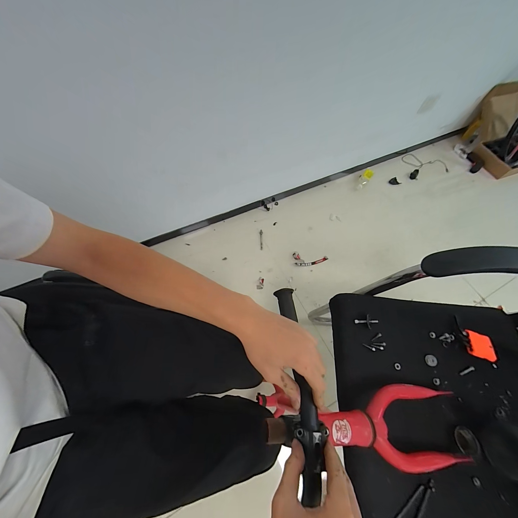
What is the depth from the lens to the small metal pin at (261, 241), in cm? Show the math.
Edge pixels: (261, 229), (261, 250)
True span parallel to the image plane ≈ 10.3 cm
Apparent span = 250 - 229 = 21 px
Focal length ≈ 220 px
Distance from the camera = focal length * true span / apparent span = 220 * 10.3 / 21 = 107.9 cm
